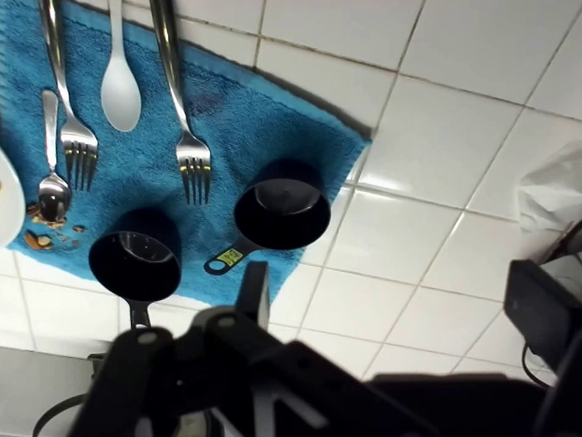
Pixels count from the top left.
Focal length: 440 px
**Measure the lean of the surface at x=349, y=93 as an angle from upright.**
90°.

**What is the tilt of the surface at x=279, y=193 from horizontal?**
3°.

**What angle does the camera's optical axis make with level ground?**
51°.

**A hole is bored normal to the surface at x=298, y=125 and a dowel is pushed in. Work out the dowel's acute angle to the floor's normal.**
4°.

